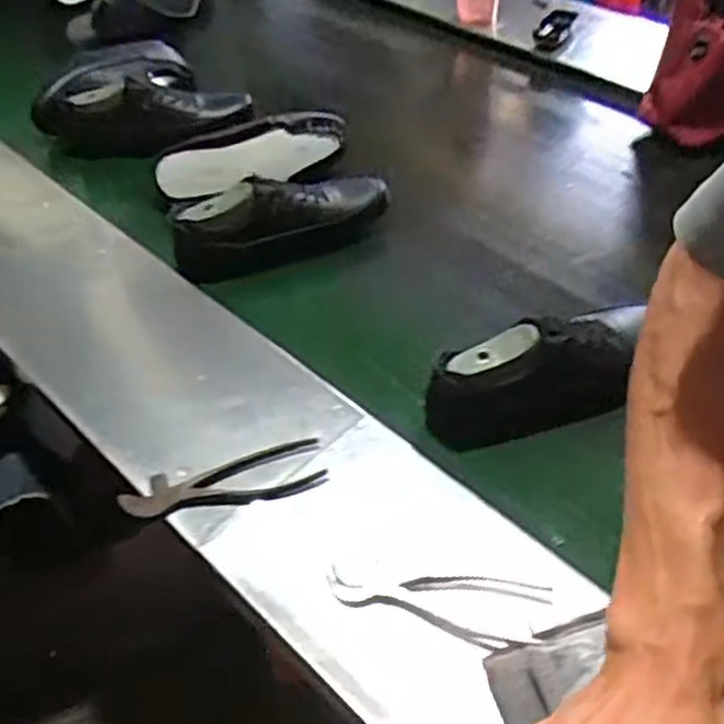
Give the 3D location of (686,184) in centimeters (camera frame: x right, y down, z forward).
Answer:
(46.4, -25.4, 114.4)

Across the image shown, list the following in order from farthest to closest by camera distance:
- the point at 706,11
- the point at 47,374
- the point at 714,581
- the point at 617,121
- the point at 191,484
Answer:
the point at 617,121 → the point at 706,11 → the point at 47,374 → the point at 191,484 → the point at 714,581

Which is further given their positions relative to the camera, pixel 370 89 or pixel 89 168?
pixel 370 89

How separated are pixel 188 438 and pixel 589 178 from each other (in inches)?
28.86

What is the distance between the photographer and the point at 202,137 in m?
1.13

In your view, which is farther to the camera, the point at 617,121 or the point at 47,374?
the point at 617,121

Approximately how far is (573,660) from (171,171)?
829 mm

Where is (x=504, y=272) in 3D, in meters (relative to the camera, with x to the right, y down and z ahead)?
(0.181, -0.114, 1.017)

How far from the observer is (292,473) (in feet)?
2.60

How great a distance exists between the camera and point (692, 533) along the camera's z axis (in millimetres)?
410

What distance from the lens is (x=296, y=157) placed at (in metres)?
1.16

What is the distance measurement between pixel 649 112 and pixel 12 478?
1.05 m

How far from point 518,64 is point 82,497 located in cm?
100.6

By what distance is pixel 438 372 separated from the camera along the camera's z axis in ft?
2.63

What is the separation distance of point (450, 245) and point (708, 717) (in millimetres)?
742

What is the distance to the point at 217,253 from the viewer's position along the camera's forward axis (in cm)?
102.0

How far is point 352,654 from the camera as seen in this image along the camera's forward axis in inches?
26.41

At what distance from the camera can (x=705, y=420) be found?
43.6 centimetres

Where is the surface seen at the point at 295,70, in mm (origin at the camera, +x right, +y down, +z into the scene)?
(-116, -508, 1403)

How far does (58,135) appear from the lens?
1.25 m

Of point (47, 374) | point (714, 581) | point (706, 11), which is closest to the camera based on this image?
point (714, 581)

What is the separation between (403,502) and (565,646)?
8.21 inches

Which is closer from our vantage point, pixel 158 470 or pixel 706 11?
pixel 158 470
